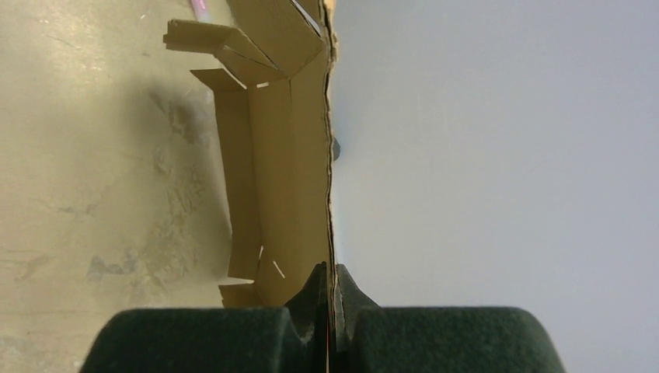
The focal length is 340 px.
Where along the depth axis is point 190,87, counting from the camera? Answer in m.
Answer: 0.529
Is point 400,259 in front of point 445,156, as seen from the camera?
Answer: No
please estimate depth for point 102,272
Answer in m.
Answer: 0.429
Which is nearer in depth, point 185,176 or point 390,291?
Answer: point 185,176
How far is point 16,124 from where the picture was taken? Answer in m.
Answer: 0.369
Compute the norm of the vector from point 400,259 to point 445,156. Answer in m.
Answer: 0.250
